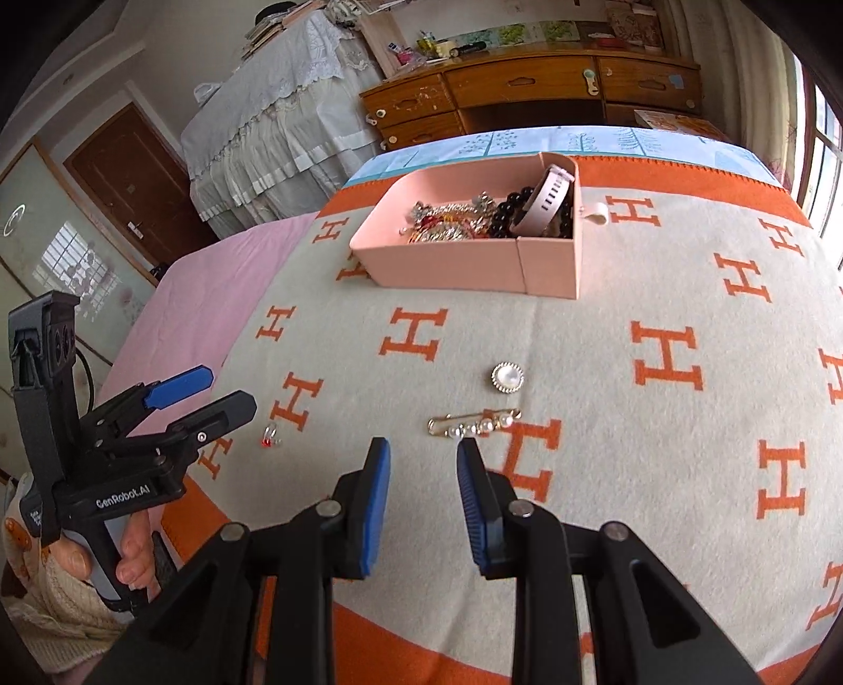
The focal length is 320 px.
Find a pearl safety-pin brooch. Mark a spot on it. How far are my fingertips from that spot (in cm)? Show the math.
Where the fingertips would meet: pixel (425, 452), depth ≈ 12.9 cm
Pearl safety-pin brooch: pixel (469, 424), depth ≈ 17.6 cm
Forward = object depth − fingertip depth = 17.6 − 12.9 = 4.7 cm
Right of the fingertips ≈ 2.5 cm
Down from the fingertips ≈ -0.2 cm
Total distance = √(forward² + right² + down²) = √(4.7² + 2.5² + (-0.2)²) = 5.3 cm
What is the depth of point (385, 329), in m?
0.246
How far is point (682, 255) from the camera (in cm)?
17.6
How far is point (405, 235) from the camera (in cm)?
30.2
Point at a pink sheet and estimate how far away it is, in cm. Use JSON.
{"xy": [209, 293], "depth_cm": 81.5}
